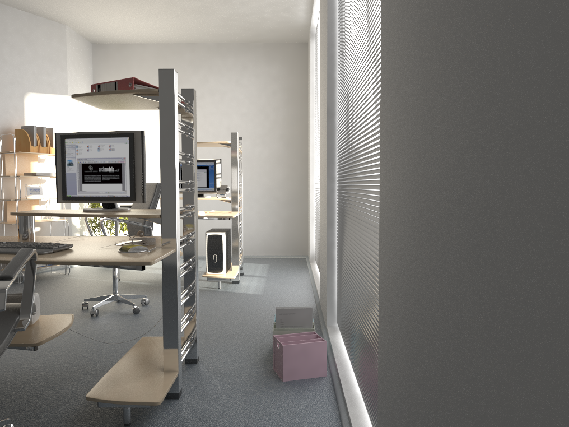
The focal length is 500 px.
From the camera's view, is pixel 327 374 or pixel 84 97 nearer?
pixel 84 97

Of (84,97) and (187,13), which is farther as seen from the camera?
(187,13)

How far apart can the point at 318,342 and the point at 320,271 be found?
148 centimetres

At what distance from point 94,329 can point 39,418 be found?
139 cm

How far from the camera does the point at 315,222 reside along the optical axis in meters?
6.16

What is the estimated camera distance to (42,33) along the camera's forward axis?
5.82 m

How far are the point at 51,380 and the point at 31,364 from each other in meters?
0.33

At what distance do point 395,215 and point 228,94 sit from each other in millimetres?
6067

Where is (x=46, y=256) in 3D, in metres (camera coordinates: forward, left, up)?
(2.07, 0.99, -0.18)

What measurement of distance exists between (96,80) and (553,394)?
7359 millimetres

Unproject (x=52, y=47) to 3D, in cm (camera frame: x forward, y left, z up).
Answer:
(595, 277, 199)

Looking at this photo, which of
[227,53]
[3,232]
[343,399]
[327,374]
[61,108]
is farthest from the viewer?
[227,53]

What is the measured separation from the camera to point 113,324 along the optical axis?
3.68 meters

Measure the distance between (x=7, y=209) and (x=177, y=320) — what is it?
3998mm

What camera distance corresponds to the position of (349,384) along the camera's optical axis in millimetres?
2435

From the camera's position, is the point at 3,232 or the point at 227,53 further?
the point at 227,53

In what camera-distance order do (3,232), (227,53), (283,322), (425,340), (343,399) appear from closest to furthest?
(425,340)
(343,399)
(283,322)
(3,232)
(227,53)

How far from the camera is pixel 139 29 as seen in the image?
248 inches

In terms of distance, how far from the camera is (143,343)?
2792mm

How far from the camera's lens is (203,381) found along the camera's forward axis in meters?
2.60

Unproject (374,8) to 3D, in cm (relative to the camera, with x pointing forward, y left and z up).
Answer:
(187, -34, 77)

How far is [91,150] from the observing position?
2.60 m

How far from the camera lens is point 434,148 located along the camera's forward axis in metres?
0.86
